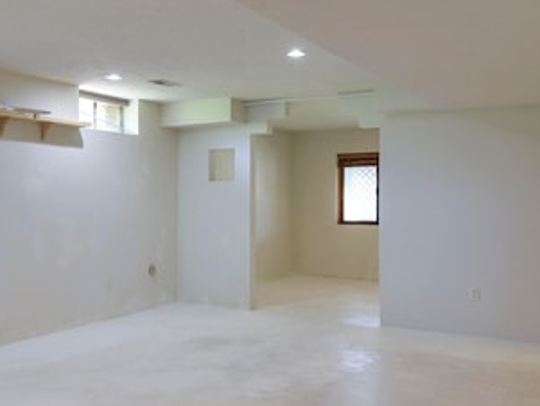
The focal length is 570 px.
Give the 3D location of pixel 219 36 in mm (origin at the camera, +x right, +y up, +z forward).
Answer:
(-323, 1058, 3589)

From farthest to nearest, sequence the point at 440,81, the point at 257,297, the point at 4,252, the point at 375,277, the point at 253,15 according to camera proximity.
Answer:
1. the point at 375,277
2. the point at 257,297
3. the point at 4,252
4. the point at 440,81
5. the point at 253,15

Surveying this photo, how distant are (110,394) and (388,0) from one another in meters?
2.86

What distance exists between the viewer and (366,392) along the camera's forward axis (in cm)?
368

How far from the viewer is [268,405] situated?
3.44 metres

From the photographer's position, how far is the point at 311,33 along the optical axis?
8.40 ft

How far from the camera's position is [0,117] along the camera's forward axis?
15.3ft

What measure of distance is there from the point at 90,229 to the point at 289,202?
4.20m

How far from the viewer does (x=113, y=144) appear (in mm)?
5876

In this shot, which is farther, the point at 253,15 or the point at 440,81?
the point at 440,81

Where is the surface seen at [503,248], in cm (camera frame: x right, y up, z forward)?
(206, -40, 510)

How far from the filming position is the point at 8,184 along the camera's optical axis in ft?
15.7

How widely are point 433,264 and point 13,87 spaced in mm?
4077

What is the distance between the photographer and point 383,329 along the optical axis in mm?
5409

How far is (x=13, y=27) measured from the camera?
339 cm

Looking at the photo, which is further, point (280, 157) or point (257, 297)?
point (280, 157)

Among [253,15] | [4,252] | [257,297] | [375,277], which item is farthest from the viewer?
[375,277]

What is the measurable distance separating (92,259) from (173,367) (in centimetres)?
190

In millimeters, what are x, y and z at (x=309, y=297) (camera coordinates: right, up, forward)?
(485, -1174, 7141)

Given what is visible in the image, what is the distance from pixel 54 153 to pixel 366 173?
16.5 ft

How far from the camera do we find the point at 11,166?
15.8 feet

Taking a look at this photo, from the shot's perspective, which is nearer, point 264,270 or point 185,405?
point 185,405

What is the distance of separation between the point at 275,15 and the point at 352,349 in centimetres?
320
